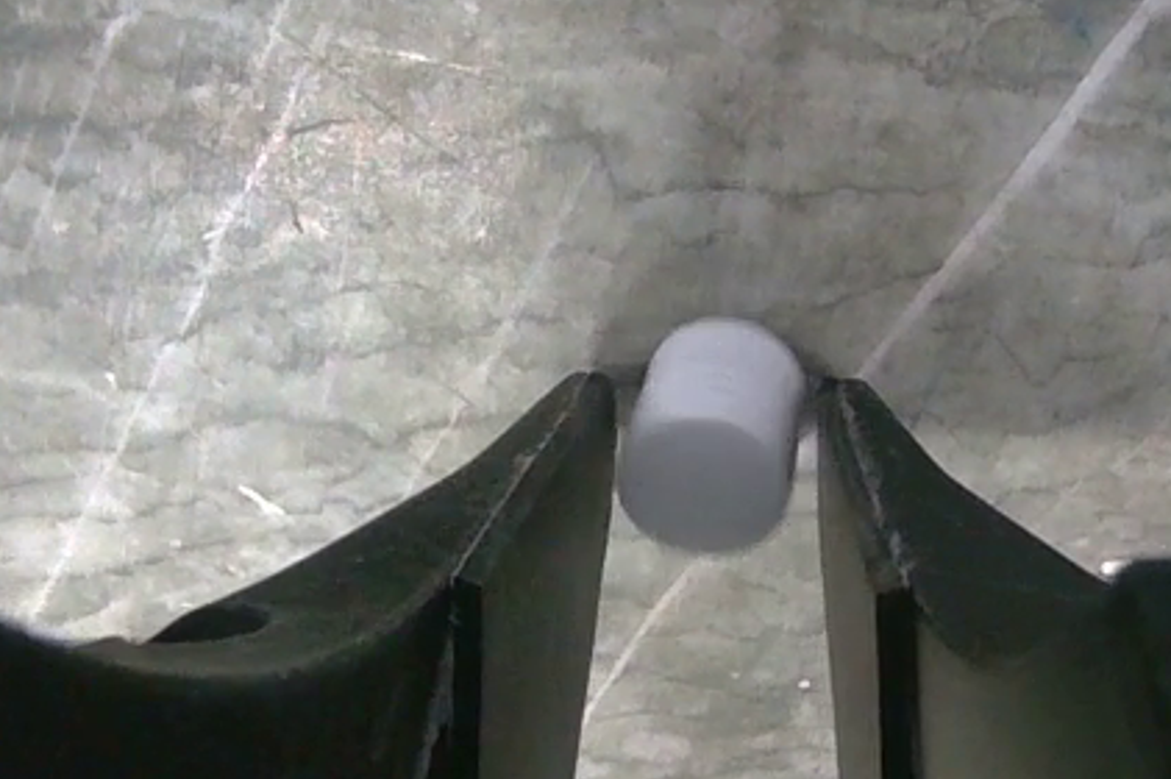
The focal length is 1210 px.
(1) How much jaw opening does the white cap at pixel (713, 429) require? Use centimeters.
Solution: 1.9
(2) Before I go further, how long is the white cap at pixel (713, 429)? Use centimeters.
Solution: 2.7
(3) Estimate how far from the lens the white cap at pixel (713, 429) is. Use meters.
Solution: 0.133
